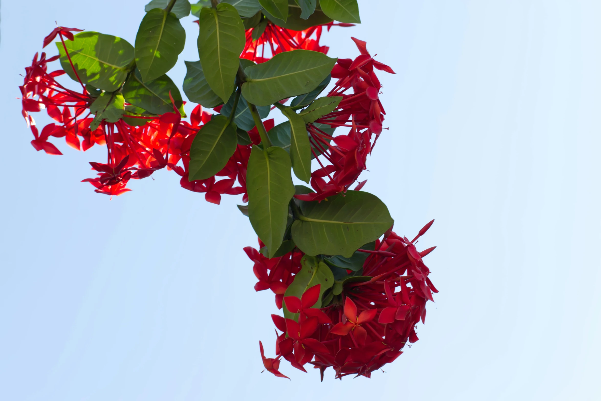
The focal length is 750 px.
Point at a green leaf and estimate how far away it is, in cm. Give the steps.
Location: (269, 194)
Edges: (269, 147), (271, 257)
Apparent size = √((271 - 269)² + (257 - 147)²) = 110 px
Physical size ≈ 6.9 cm
Distance = focal length · physical size / apparent size = 750 · 6.9 / 110 = 47.0 cm
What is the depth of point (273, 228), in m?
0.471
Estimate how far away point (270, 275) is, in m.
0.530
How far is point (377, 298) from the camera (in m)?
0.513
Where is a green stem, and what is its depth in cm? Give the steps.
Location: (259, 126)
Edges: (250, 102), (268, 147)
Apparent size = √((268 - 250)² + (147 - 102)²) = 48 px
Physical size ≈ 3.1 cm
Distance = focal length · physical size / apparent size = 750 · 3.1 / 48 = 48.4 cm
